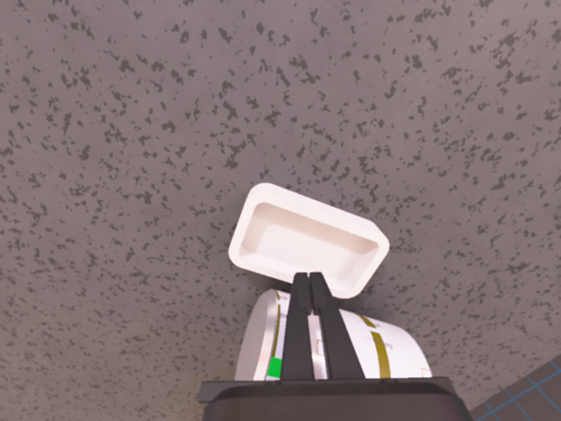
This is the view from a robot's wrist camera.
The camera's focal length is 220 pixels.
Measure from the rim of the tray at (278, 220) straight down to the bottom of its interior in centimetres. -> 1.1 cm.
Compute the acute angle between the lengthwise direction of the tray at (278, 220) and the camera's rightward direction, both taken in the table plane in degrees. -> 21°.
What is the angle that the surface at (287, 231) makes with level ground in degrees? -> 0°.
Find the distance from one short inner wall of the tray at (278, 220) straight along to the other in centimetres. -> 8.2 cm.
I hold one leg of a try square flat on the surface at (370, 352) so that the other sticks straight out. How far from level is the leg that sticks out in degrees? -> 17°.
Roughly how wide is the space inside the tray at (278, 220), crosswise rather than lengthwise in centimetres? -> 4.3 cm.
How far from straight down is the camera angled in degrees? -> 24°.
